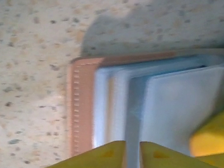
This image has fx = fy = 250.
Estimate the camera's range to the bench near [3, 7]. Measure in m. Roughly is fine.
0.10 m

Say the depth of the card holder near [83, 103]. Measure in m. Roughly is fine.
0.13 m

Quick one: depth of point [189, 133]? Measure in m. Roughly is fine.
0.15 m

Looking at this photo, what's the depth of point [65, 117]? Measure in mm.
128 mm

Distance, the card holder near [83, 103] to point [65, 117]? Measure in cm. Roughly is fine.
1 cm

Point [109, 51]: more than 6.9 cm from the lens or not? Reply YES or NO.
YES

